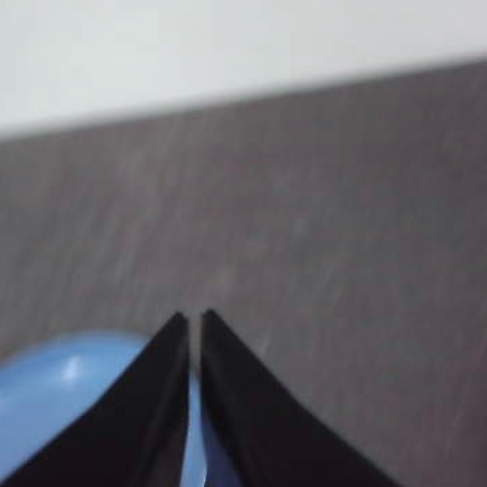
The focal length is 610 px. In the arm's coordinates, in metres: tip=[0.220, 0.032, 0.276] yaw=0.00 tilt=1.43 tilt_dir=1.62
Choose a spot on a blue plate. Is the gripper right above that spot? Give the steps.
Blue plate: at (26, 401)
Where the gripper would land: below the picture
Error right in the picture ≈ -0.191 m
Error up in the picture ≈ 0.215 m
Picture right, in the arm's axes = (cos(yaw), sin(yaw)) = (cos(0.00), sin(0.00)) = (1.000, 0.000)
Picture up, in the arm's axes = (-sin(yaw), cos(yaw)) = (0.000, 1.000)
Move = error right · picture right + error up · picture up = -0.191 · (1.000, 0.000) + 0.215 · (0.000, 1.000) = (-0.191, 0.215) m
New position = tip + move = (0.220, 0.032) + (-0.191, 0.215) = (0.029, 0.247) m
Distance to move = √((-0.191)² + 0.215²) = 0.288 m
Lined up (within 0.02 m)? 0.288 ≥ 0.02, so no
